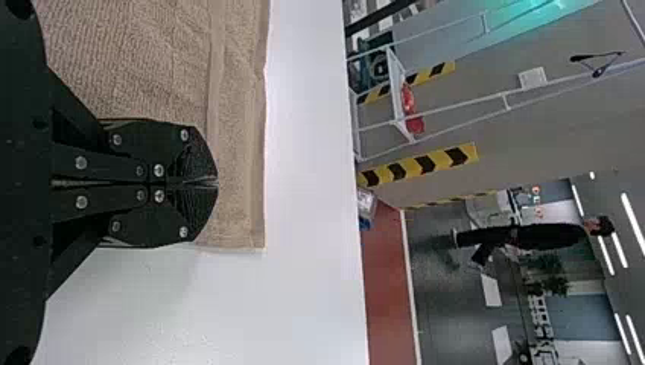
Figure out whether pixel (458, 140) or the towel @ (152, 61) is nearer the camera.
towel @ (152, 61)
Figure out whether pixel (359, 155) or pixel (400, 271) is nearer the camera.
pixel (359, 155)
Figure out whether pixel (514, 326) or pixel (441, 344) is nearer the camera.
pixel (441, 344)
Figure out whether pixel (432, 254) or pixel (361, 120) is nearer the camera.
pixel (361, 120)
